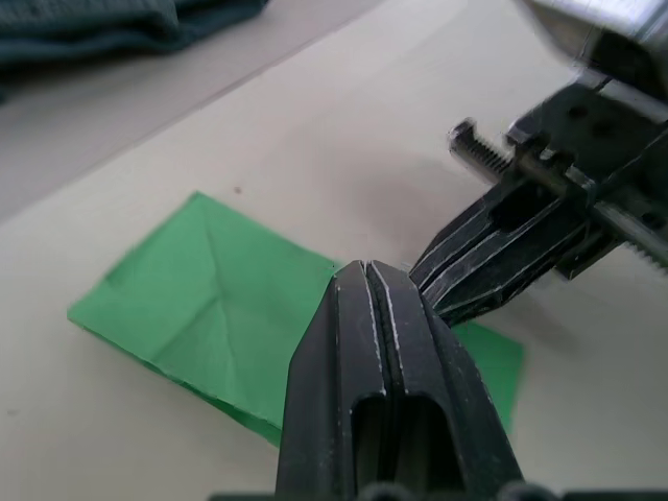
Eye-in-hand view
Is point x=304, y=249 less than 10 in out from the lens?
Yes.

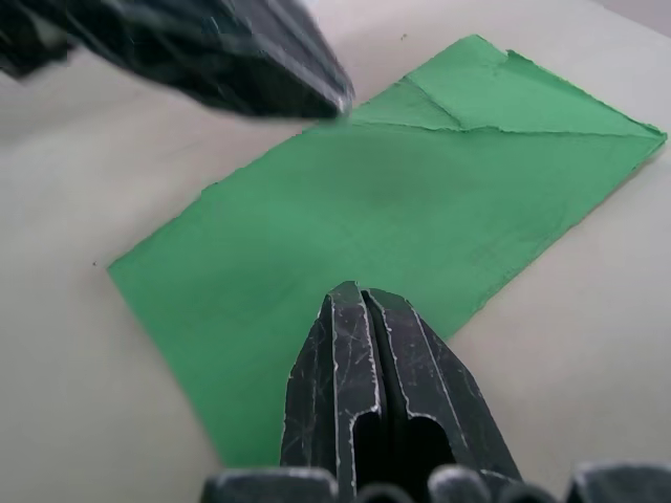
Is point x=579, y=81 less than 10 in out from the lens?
Yes.

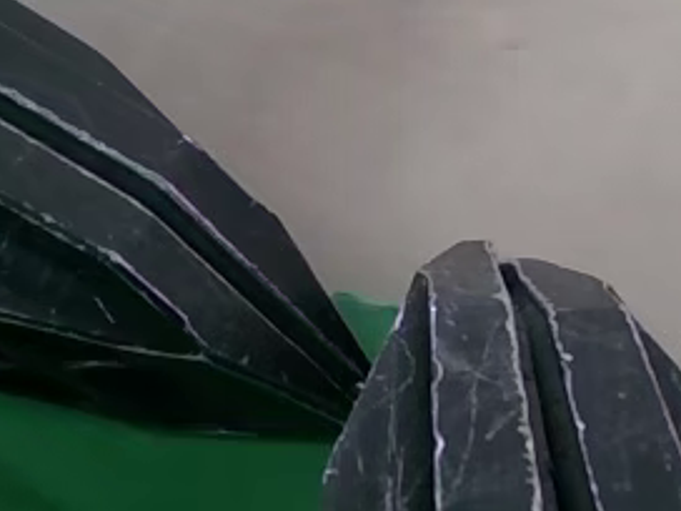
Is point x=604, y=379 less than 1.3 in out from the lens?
No.

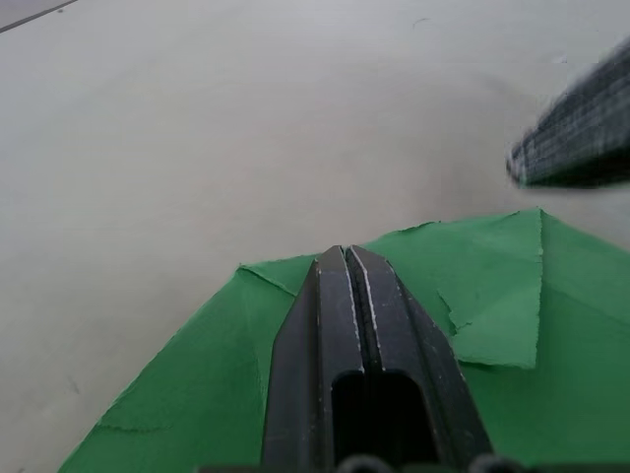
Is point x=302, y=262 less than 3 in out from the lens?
No.

